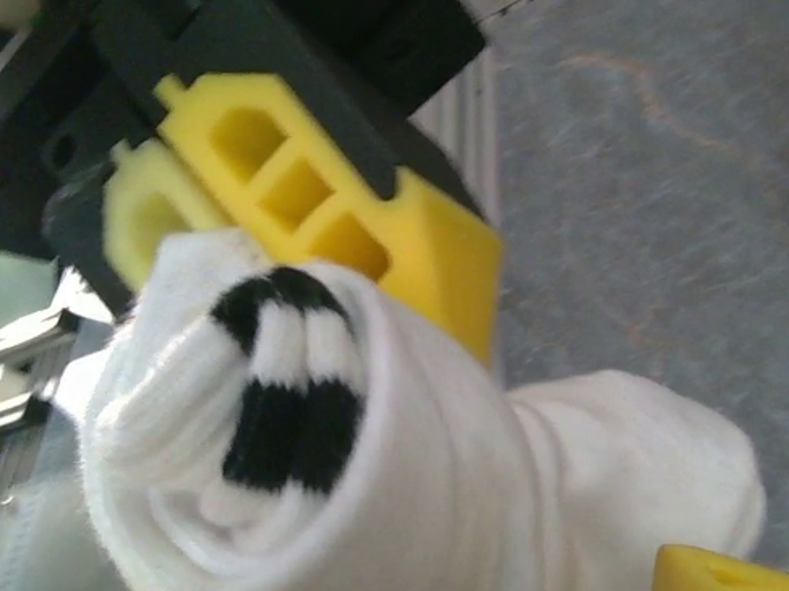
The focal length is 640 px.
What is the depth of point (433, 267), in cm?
9.3
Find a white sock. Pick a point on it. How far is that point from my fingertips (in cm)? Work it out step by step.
Where the fingertips would meet: at (490, 575), depth ≈ 9.3 cm
White sock: at (465, 544), depth ≈ 7.0 cm
Ahead = object depth − fingertip depth = 7.0 − 9.3 = -2.3 cm
Right of the fingertips ≈ -0.3 cm
Down from the fingertips ≈ -1.2 cm
Distance = √(ahead² + right² + down²) = √((-2.3)² + (-0.3)² + (-1.2)²) = 2.6 cm
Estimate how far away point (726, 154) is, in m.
0.390
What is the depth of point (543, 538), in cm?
8.1
